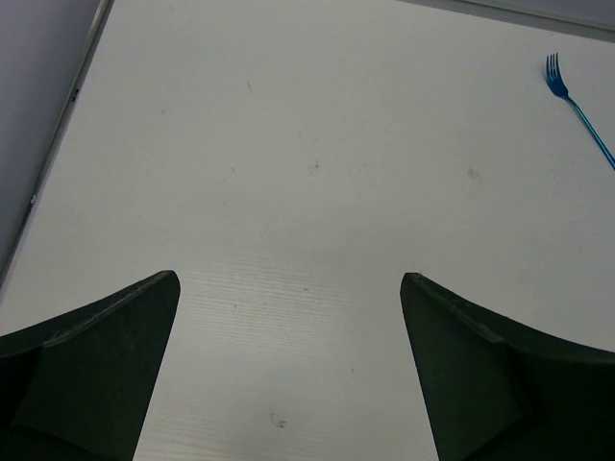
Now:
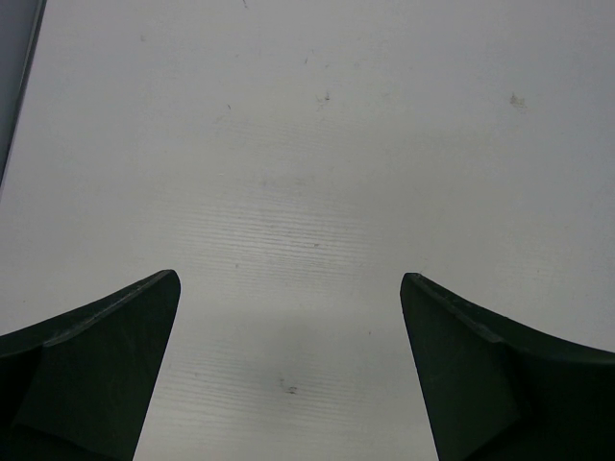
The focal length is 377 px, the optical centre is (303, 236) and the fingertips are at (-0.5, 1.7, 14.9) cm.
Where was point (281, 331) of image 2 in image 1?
[272, 367]
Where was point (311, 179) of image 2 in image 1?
[302, 232]
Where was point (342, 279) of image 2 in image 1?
[328, 320]
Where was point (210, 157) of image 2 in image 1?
[215, 211]
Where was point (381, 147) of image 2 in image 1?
[363, 207]
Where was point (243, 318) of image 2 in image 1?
[238, 354]
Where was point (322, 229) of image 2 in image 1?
[311, 275]
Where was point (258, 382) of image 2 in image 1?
[250, 415]
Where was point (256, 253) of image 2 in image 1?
[252, 295]
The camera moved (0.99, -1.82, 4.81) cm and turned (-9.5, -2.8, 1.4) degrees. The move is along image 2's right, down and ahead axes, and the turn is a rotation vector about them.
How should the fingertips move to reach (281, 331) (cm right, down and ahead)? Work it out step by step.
Match in image 1: (272, 367)
Lens distortion: small
Corrected for the turn = (272, 367) rotated by (9.5, 2.8, -1.4) degrees = (294, 300)
Shift in y = 300 − 331 = -31 px
Pixels from centre = 300 − 236 = 64 px
Depth = (focal length × move down − pixels from centre × move ahead) / shift = (377 × (-1.82) − 64 × 4.81) / (-31) = (-686.14 − 307.84) / (-31) = -993.98 / (-31) = 32.1 cm
Right of the camera = (x − centre x) × depth / focal length = (281 − 303) × 32.1 / 377 = -1.9 cm
Down from the camera = (y − centre y) × depth / focal length = (331 − 236) × 32.1 / 377 = 8.1 cm
From the fingertips = (right, down, depth) − fingertips = (-1.9, 8.1, 32.1) − (-0.5, 1.7, 14.9) = (-1.4, 6.4, 17.2) cm
Between the fingers? no
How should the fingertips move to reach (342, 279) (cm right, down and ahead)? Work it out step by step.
Match in image 1: (328, 320)
Lens distortion: small
Corrected for the turn = (328, 320) rotated by (9.5, 2.8, -1.4) degrees = (347, 256)
Shift in y = 256 − 279 = -23 px
Pixels from centre = 256 − 236 = 20 px
Depth = (focal length × move down − pixels from centre × move ahead) / shift = (377 × (-1.82) − 20 × 4.81) / (-23) = (-686.14 − 96.2) / (-23) = -782.34 / (-23) = 34.0 cm
Right of the camera = (x − centre x) × depth / focal length = (342 − 303) × 34.0 / 377 = 3.5 cm
Down from the camera = (y − centre y) × depth / focal length = (279 − 236) × 34.0 / 377 = 3.9 cm
From the fingertips = (right, down, depth) − fingertips = (3.5, 3.9, 34.0) − (-0.5, 1.7, 14.9) = (4.0, 2.2, 19.1) cm
Between the fingers? no
